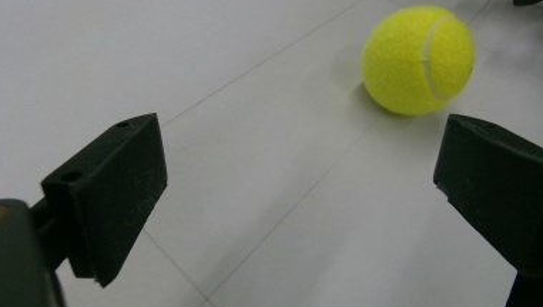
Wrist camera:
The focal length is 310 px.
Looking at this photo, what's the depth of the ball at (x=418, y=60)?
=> 6.6 in.
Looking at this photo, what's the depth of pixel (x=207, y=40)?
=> 9.5 in.
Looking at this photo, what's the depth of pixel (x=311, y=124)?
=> 7.9 in.
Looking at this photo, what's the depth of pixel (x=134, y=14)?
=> 9.9 in.
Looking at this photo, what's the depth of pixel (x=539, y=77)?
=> 10.2 in.
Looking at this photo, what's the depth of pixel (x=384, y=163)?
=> 7.4 in.
